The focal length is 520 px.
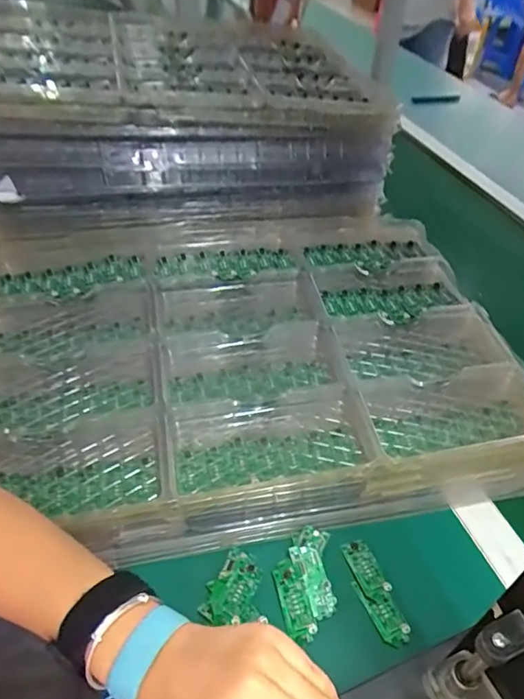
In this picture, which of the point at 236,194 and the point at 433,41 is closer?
the point at 236,194

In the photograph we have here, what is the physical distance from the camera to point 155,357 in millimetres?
536

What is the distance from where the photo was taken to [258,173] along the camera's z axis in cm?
74.4

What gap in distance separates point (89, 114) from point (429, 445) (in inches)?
21.77

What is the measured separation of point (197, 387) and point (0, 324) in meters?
0.24

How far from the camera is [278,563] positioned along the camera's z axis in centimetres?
41.4

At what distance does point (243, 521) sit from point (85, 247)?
419mm

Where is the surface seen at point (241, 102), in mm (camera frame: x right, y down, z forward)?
(-23, -303, 700)

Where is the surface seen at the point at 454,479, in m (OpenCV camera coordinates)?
(0.167, 0.113, 0.434)

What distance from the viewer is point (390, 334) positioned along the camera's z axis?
1.873 ft

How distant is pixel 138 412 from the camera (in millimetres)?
470

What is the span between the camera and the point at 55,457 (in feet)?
1.47

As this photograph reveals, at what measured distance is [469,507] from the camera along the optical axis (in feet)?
1.52

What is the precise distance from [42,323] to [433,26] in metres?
2.31

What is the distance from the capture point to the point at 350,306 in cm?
59.0

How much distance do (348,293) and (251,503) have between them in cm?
29.0

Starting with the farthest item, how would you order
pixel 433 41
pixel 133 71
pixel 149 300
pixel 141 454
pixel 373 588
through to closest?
pixel 433 41 > pixel 133 71 > pixel 149 300 > pixel 141 454 > pixel 373 588

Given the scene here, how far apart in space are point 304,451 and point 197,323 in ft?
0.67

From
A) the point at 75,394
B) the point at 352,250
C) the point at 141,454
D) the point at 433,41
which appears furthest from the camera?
the point at 433,41

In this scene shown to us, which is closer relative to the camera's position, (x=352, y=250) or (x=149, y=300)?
(x=149, y=300)

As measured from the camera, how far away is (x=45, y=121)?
683 mm

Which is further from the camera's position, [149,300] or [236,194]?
[236,194]

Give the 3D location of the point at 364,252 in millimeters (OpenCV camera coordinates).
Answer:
(131, -119, 676)
